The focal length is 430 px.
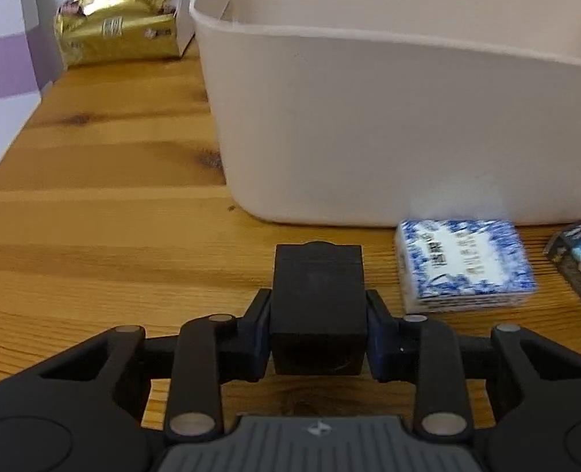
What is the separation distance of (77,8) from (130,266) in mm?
295

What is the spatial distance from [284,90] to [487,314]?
14.3 cm

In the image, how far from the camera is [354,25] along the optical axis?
313mm

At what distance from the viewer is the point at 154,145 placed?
11.36 inches

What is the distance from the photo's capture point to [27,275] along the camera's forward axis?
216 mm

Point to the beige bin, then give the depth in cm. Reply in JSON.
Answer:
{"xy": [433, 108], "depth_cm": 15.5}

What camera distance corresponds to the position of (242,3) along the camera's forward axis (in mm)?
270

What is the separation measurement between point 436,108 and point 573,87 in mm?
61

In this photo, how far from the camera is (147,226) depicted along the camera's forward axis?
0.239 m

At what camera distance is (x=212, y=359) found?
0.085 m

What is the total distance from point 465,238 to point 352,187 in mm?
62

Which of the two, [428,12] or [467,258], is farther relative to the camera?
[428,12]

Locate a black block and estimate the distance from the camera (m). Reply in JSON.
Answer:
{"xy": [318, 307], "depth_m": 0.134}

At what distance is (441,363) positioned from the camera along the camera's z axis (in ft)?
0.266

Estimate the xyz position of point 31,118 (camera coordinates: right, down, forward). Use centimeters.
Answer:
(-23.3, -9.8, 32.2)

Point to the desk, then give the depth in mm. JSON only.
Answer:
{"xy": [100, 189], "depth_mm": 261}

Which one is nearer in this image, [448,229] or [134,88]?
[448,229]

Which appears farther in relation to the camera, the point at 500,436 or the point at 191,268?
the point at 191,268

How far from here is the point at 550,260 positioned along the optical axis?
0.211 meters

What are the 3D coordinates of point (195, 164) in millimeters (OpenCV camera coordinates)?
(-63, -46, 274)
